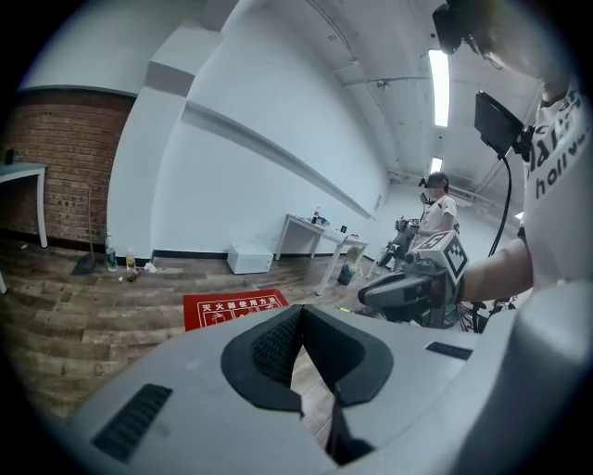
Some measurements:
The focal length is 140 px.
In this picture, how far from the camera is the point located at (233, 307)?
Depth: 39.1 cm.

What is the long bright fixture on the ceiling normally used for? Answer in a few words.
Lighting the room

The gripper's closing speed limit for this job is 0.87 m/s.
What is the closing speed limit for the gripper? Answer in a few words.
0.87 m/s

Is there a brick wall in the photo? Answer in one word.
Yes

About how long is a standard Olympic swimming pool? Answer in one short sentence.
A standard Olympic swimming pool is 50 metres long.

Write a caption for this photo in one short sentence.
A gripper's view of a room with a wooden floor, white tables and people working with equipment.

